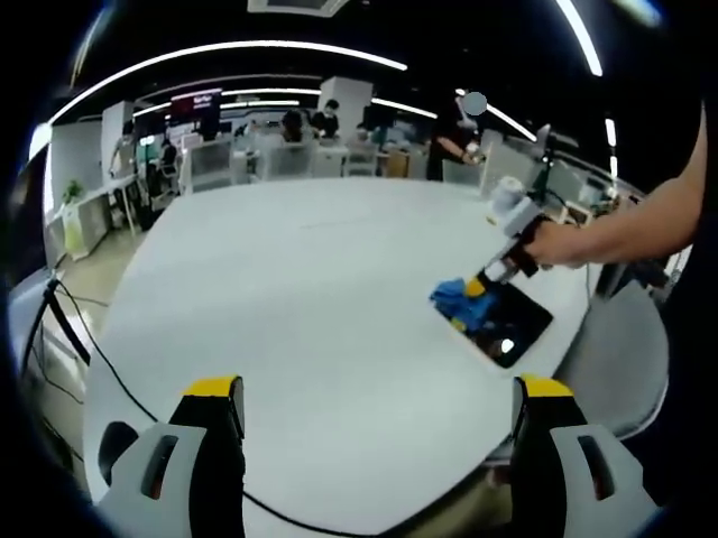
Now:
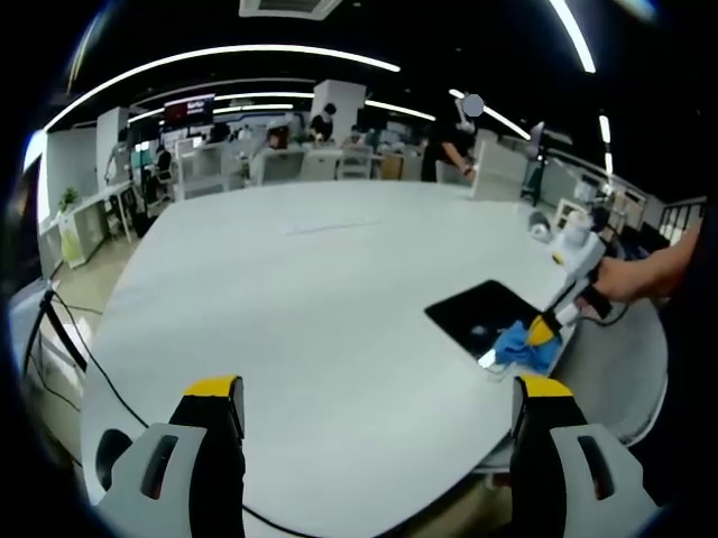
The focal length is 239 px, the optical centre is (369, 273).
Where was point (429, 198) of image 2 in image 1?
[433, 196]
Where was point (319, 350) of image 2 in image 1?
[324, 342]
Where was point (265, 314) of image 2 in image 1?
[270, 305]
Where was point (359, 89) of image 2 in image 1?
[366, 86]
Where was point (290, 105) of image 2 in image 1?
[296, 102]
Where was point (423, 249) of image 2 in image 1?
[429, 246]
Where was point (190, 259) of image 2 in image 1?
[195, 251]
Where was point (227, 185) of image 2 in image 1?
[233, 180]
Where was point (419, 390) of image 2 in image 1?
[423, 384]
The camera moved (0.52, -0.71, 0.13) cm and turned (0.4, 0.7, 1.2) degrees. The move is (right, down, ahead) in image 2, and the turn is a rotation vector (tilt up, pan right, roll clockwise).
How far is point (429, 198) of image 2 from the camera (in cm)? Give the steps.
Match in image 1: (433, 196)
Lens distortion: small
Corrected for the turn = (433, 196) rotated by (-0.4, -0.7, -1.2) degrees = (428, 197)
Disparity in x = 428 - 429 = -1 px, too small to triangulate
Depth ~ 108.7 cm
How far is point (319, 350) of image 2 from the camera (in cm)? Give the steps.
Match in image 1: (324, 342)
Lens distortion: small
Corrected for the turn = (324, 342) rotated by (-0.4, -0.7, -1.2) degrees = (322, 345)
Disparity in y = 345 - 350 = -5 px, too small to triangulate
Depth ~ 29.1 cm
